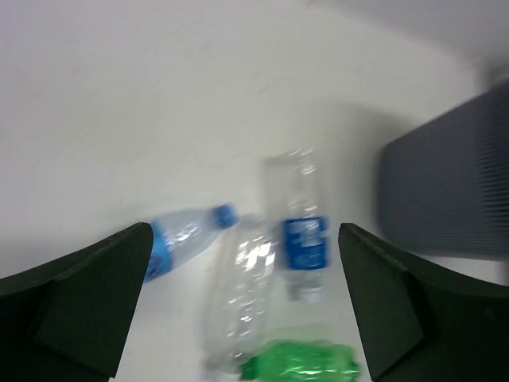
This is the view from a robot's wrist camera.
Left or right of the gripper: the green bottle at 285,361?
right
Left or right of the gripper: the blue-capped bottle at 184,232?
left
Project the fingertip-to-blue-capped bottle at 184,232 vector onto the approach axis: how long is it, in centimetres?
13.8
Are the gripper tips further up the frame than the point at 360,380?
yes
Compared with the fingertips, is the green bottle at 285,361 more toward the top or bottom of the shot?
bottom
